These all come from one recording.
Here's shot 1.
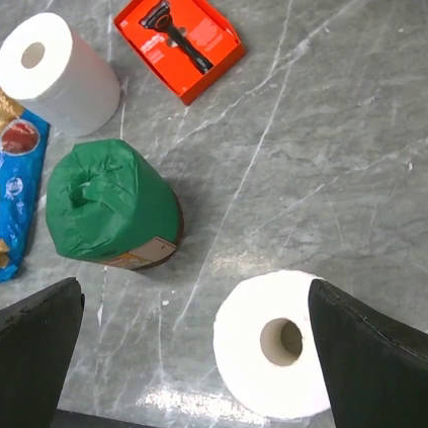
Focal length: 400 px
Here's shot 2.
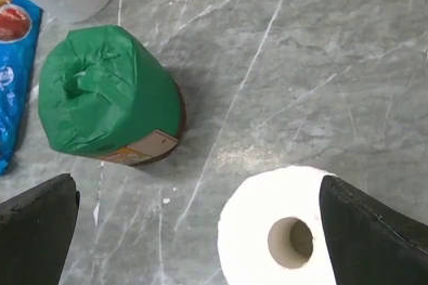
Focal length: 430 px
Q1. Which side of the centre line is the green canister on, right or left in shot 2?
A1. left

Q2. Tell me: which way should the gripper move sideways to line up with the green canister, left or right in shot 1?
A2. left

